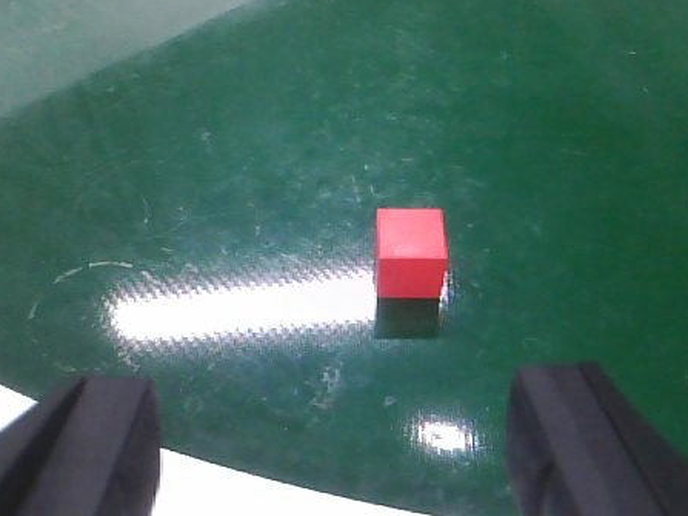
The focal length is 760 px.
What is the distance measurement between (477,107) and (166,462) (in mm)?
306

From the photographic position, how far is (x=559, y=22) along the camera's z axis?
0.567 m

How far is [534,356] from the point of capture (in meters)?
0.380

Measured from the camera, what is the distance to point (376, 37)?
1.830 feet

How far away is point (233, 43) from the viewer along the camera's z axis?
55.4 centimetres

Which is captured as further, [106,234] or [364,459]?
[106,234]

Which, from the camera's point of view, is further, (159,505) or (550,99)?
(550,99)

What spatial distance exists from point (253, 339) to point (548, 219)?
7.15 inches

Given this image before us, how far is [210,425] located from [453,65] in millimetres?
312

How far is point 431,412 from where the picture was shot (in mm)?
361

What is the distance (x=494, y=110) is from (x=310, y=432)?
0.848 ft

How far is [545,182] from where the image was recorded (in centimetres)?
45.8

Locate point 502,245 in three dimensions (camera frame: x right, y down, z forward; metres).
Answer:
(0.088, -0.007, 0.426)

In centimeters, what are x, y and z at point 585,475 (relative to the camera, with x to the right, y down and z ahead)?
(2.9, 2.6, 9.3)

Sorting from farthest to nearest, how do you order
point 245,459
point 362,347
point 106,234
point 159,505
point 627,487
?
point 106,234, point 362,347, point 245,459, point 159,505, point 627,487

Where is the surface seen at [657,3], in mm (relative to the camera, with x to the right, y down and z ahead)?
(238, -193, 582)

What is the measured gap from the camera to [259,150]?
478mm

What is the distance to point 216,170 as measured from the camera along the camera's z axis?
0.466 meters

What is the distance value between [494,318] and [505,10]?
0.951ft

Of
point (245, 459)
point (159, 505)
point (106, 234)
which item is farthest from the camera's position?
point (106, 234)

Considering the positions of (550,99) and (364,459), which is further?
(550,99)

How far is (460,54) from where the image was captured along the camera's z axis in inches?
21.43

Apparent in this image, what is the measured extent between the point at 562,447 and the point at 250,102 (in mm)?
442
